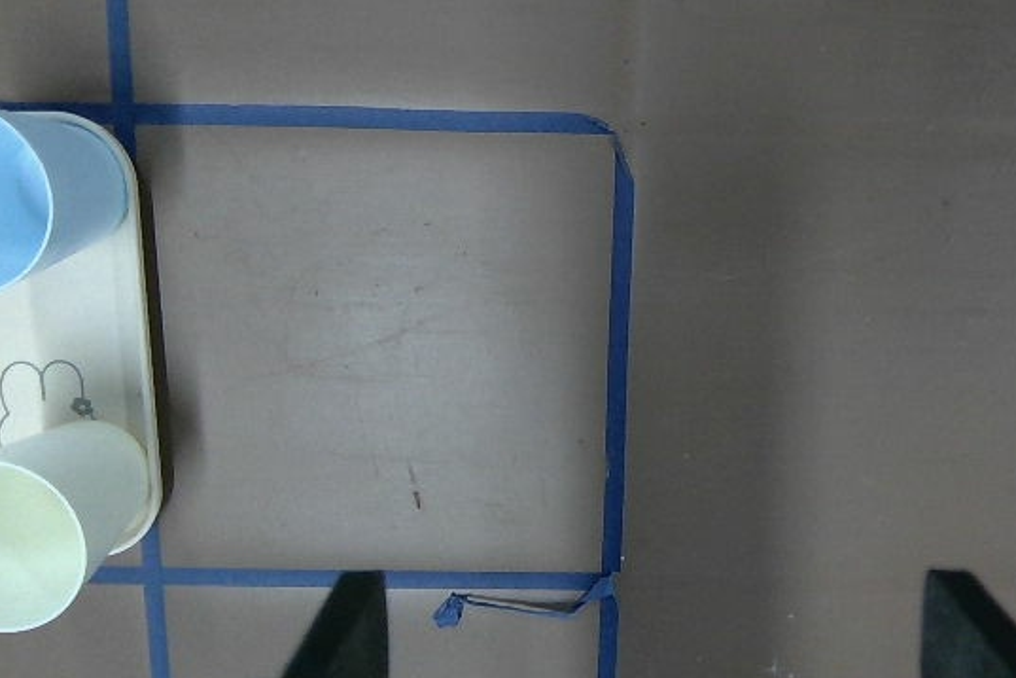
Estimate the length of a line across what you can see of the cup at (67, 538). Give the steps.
Real size: about 8.5 cm
Edges: (67, 425), (67, 606)
Size in the image = 606 - 425 = 181 px
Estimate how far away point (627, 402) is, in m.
0.447
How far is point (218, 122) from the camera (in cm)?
41.9
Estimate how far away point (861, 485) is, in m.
0.457
